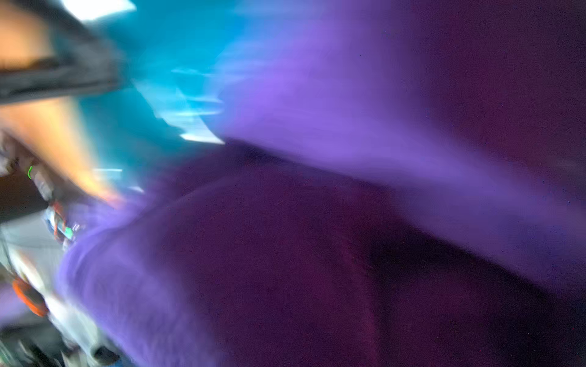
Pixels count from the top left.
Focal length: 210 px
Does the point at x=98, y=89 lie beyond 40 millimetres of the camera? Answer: yep
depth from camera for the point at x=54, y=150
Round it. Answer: I'd estimate 24 centimetres.
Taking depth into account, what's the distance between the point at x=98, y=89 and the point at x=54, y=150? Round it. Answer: It comes to 26 centimetres.
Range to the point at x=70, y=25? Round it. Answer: Close to 7 centimetres.
